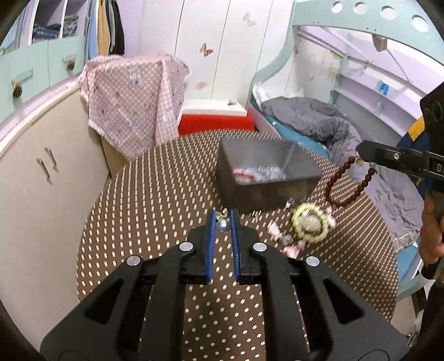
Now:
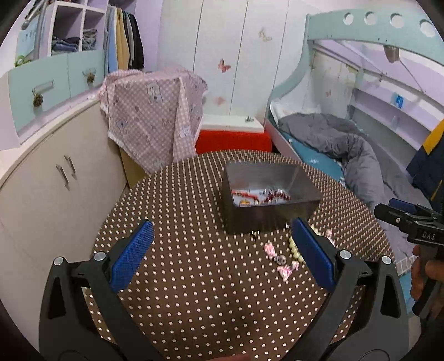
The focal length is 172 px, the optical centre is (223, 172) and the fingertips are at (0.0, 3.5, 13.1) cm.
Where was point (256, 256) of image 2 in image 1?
[260, 238]
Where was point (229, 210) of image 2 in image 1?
[228, 189]
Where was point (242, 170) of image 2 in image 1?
[238, 147]
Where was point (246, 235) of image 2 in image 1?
[247, 216]
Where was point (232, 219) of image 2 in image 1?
[232, 199]
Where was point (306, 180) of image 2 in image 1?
[303, 158]
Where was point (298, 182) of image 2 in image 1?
[295, 160]
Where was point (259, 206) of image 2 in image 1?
[262, 184]
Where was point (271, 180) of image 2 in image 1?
[267, 158]
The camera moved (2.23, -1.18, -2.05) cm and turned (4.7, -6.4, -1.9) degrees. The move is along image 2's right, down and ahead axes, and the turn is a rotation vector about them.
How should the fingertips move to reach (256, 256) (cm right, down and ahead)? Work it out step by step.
Same point in image 1: (260, 238)
Lens distortion: noticeable, but triangulation still works here
With the camera's turn undone = (260, 238) rotated by (-4.7, 6.4, 1.9) degrees = (280, 259)
Shift in x = 280 - 256 = 24 px
Pixels from centre = 280 - 223 = 57 px
Depth = (focal length * move right - pixels from centre * move ahead) / shift = (172 * 2.23 - 57 * (-2.05)) / 24 = (383.56 - (-116.85)) / 24 = 500.41 / 24 = 20.9 cm
Right of the camera ~ 4.5 cm
Down from the camera ~ 11.4 cm
From the fingertips = (right, down, depth) - fingertips = (4.5, 11.4, 20.9) - (0.0, 3.5, 13.1) = (4.5, 7.9, 7.8) cm
Between the fingers? no
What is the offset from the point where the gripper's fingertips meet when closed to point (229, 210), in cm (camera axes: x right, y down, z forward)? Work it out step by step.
Same point in image 1: (228, 189)
Lens distortion: small
With the camera's turn undone = (228, 189) rotated by (-4.7, 6.4, 1.9) degrees = (247, 204)
Shift in x = 247 - 229 = 18 px
Pixels from centre = 247 - 223 = 24 px
Depth = (focal length * move right - pixels from centre * move ahead) / shift = (172 * 2.23 - 24 * (-2.05)) / 18 = (383.56 - (-49.2)) / 18 = 432.76 / 18 = 24.0 cm
Right of the camera = (x - centre x) * depth / focal length = (229 - 223) * 24.0 / 172 = 0.8 cm
Down from the camera = (y - centre y) * depth / focal length = (210 - 172) * 24.0 / 172 = 5.3 cm
From the fingertips = (right, down, depth) - fingertips = (0.8, 5.3, 24.0) - (0.0, 3.5, 13.1) = (0.8, 1.8, 10.9) cm
Between the fingers? no
